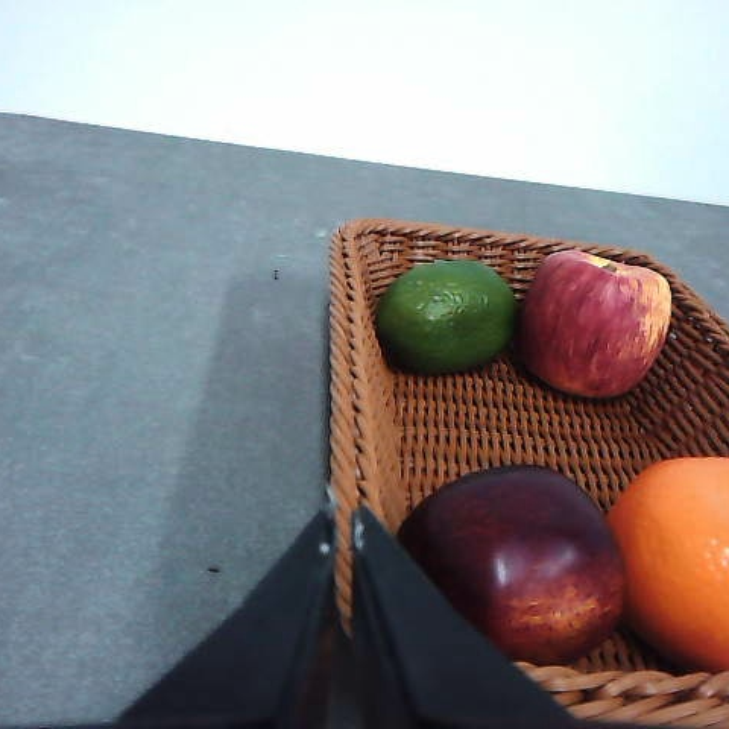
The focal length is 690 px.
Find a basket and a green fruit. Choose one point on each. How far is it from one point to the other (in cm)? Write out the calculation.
Basket: pixel (407, 432), depth ≈ 32.0 cm
Green fruit: pixel (447, 312), depth ≈ 33.4 cm
Gap across the image ≈ 6.0 cm
Depth gap = 33.4 - 32.0 = 1.4 cm
Distance = √(gap across the image² + depth gap²) = √(6.0² + 1.4²) = 6.2 cm
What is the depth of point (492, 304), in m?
0.346
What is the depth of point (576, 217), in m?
0.651
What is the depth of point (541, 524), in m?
0.198
